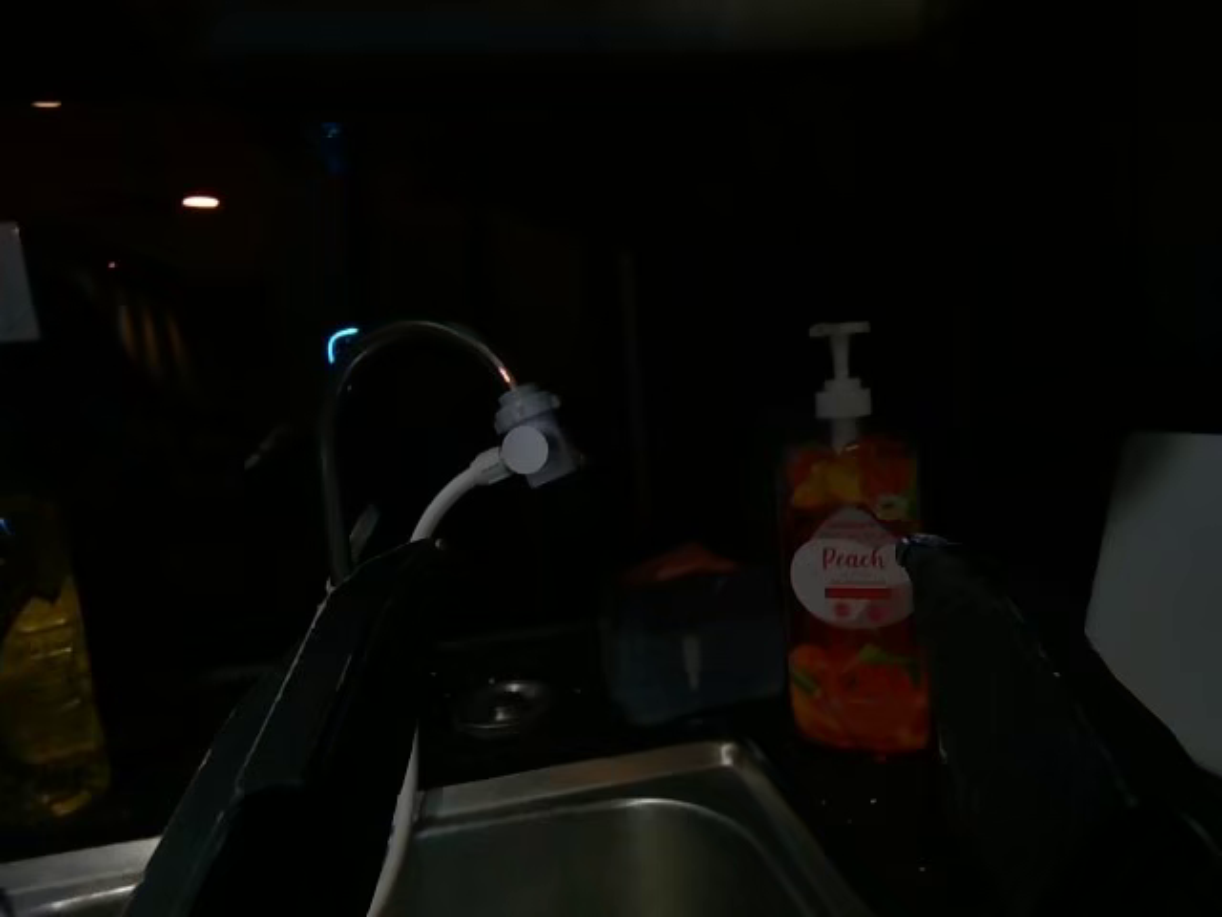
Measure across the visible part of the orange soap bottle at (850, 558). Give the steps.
Physical size: about 26.1 cm
Edge pixels: (838, 325), (861, 749)
Size in pixels = sqrt((861 - 838)^2 + (749 - 325)^2) = 425 px
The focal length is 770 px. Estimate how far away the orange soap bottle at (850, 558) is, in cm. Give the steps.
Distance = focal length * physical size / size in pixels = 770 * 26.1 / 425 = 47.3 cm
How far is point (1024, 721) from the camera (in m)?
0.075
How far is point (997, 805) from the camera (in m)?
0.077
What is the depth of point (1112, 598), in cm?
48.2
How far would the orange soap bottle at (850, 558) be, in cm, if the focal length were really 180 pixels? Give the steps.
Distance = focal length * physical size / size in pixels = 180 * 26.1 / 425 = 11.1 cm
